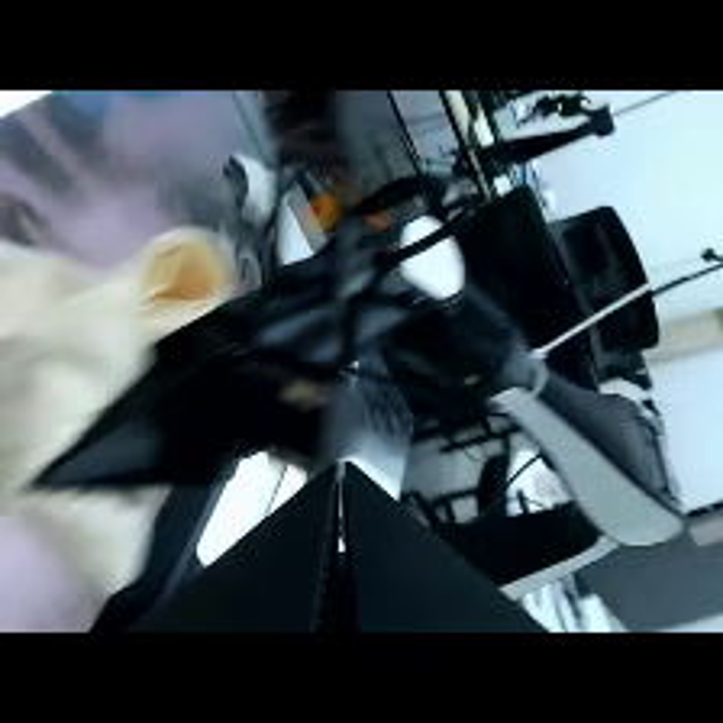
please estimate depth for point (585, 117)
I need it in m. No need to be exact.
2.32 metres

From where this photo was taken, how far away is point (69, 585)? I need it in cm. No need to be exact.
56 centimetres

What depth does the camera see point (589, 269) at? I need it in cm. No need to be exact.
161 centimetres

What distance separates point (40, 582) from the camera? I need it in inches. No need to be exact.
21 inches

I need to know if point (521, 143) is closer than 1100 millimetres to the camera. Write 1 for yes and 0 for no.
0

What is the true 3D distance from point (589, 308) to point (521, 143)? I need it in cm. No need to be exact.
100 centimetres

